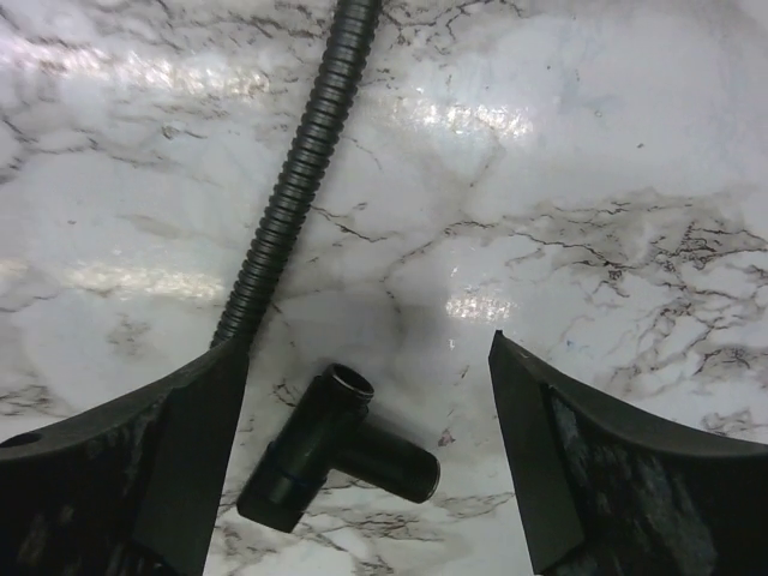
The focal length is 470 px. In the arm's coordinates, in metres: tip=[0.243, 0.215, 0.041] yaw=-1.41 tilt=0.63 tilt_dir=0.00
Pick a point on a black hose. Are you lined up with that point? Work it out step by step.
Black hose: at (353, 29)
Where the gripper would land, going straight down: (361, 322)
Offset right in the picture ~ 0.000 m
Offset up in the picture ~ 0.097 m
Picture right, in the arm's axes = (cos(yaw), sin(yaw)) = (cos(-1.41), sin(-1.41)) = (0.160, -0.987)
Picture up, in the arm's axes = (-sin(yaw), cos(yaw)) = (0.987, 0.160)
Move = offset right * picture right + offset up * picture up = 0.000 * (0.160, -0.987) + 0.097 * (0.987, 0.160) = (0.096, 0.016) m
Goal = tip + move = (0.243, 0.215) + (0.096, 0.016) = (0.339, 0.231) m
Length of the move = sqrt(0.096**2 + 0.016**2) = 0.097 m
Lined up (within 0.02 m)? 0.097 >= 0.02, so no
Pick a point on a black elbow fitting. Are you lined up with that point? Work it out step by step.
Black elbow fitting: at (327, 435)
Where the gripper would land, going straight down: (361, 322)
Offset right in the picture ~ -0.014 m
Offset up in the picture ~ -0.033 m
Picture right, in the arm's axes = (cos(yaw), sin(yaw)) = (cos(-1.41), sin(-1.41)) = (0.160, -0.987)
Picture up, in the arm's axes = (-sin(yaw), cos(yaw)) = (0.987, 0.160)
Move = offset right * picture right + offset up * picture up = -0.014 * (0.160, -0.987) + (-0.033) * (0.987, 0.160) = (-0.035, 0.009) m
Goal = tip + move = (0.243, 0.215) + (-0.035, 0.009) = (0.208, 0.224) m
Length of the move = sqrt((-0.035)**2 + 0.009**2) = 0.036 m
Lined up (within 0.02 m)? 0.036 >= 0.02, so no
